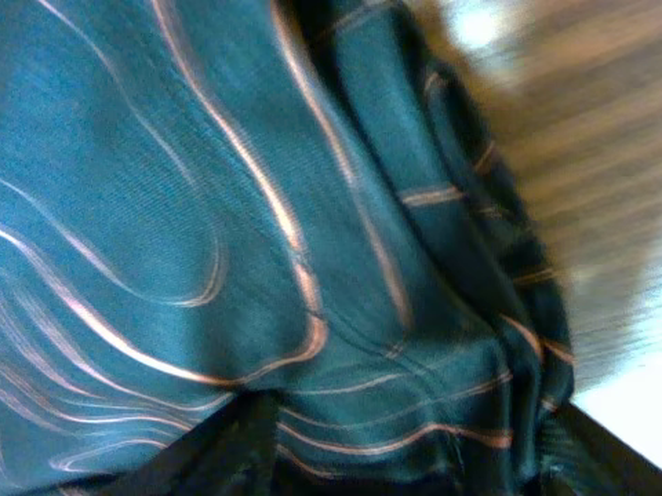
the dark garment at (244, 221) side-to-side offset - 26 mm left
